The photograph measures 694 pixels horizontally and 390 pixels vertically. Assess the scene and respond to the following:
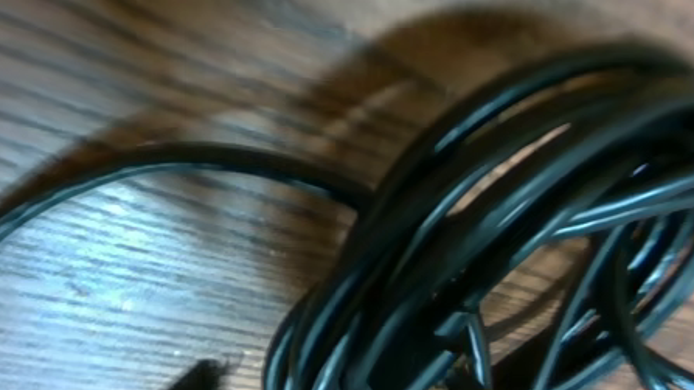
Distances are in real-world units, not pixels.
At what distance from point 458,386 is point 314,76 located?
59 millimetres

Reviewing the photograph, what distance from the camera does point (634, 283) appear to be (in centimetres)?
11.4

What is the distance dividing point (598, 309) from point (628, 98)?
2.41 inches

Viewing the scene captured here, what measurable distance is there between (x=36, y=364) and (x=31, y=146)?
56 mm

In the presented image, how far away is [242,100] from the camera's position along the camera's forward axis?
0.091 metres

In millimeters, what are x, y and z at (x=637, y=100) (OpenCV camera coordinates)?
(43, -14, 76)

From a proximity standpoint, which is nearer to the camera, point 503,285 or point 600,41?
point 600,41

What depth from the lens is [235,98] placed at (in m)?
0.090

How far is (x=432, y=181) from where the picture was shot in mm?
83

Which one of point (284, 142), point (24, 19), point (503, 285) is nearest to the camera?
point (24, 19)

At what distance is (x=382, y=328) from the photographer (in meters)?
0.083

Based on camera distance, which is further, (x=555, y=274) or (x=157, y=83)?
(x=555, y=274)

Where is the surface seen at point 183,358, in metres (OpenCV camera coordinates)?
(-0.040, 0.040, 0.122)

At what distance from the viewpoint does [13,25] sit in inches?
2.98

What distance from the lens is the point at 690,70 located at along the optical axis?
106 mm

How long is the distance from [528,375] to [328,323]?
0.063m

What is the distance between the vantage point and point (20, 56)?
3.08 inches

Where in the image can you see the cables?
[520, 224]
